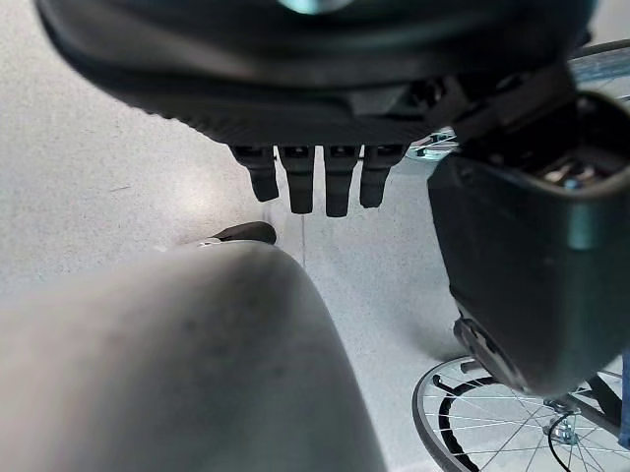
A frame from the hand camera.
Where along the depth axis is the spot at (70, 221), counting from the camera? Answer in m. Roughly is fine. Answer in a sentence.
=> Measured from the camera, the spot at (70, 221) is 0.52 m away.
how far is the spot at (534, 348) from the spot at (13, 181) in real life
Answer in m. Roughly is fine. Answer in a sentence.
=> From the spot at (13, 181) to the spot at (534, 348) it is 0.72 m.
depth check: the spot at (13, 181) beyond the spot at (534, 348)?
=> Yes.
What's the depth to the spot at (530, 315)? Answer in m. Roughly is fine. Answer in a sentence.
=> The spot at (530, 315) has a depth from the camera of 0.07 m.
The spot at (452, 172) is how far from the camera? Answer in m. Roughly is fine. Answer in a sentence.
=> The picture puts the spot at (452, 172) at a depth of 0.07 m.
